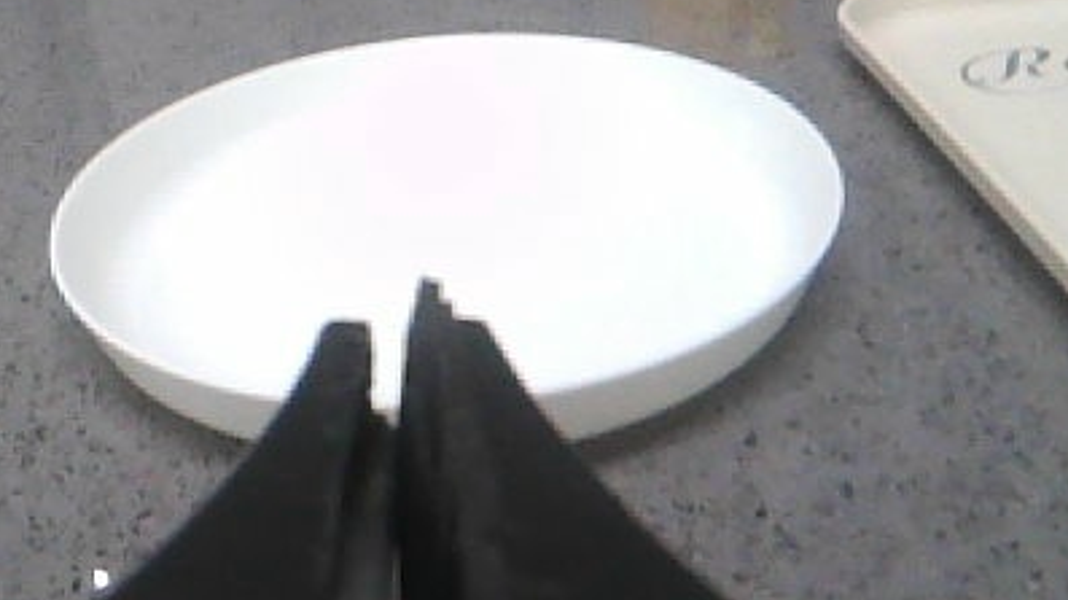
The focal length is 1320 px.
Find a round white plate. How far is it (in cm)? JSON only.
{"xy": [453, 211], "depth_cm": 34.2}
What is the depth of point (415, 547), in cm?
10.1
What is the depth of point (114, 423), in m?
0.271
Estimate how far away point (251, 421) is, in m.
0.247
